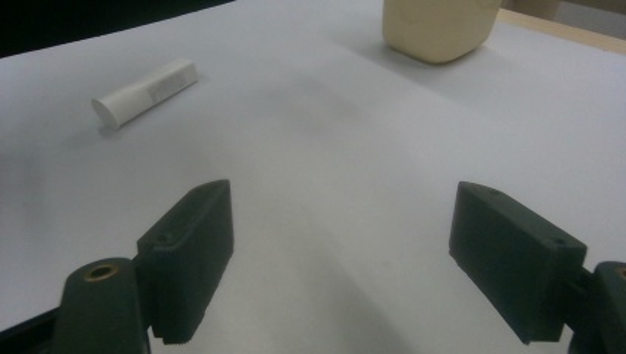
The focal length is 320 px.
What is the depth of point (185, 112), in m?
0.265
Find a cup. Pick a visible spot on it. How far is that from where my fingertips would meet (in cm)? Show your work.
Where the fingertips would meet: at (337, 196), depth: about 11.2 cm
Cup: at (439, 27), depth: about 26.4 cm
Ahead = object depth - fingertip depth = 26.4 - 11.2 = 15.2 cm
Right of the fingertips: about 9.6 cm
Down from the fingertips: about -13.1 cm
Total distance = sqrt(ahead^2 + right^2 + down^2) = sqrt(15.2^2 + 9.6^2 + (-13.1)^2) = 22.2 cm
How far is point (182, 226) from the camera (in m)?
0.072
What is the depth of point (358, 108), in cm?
25.5
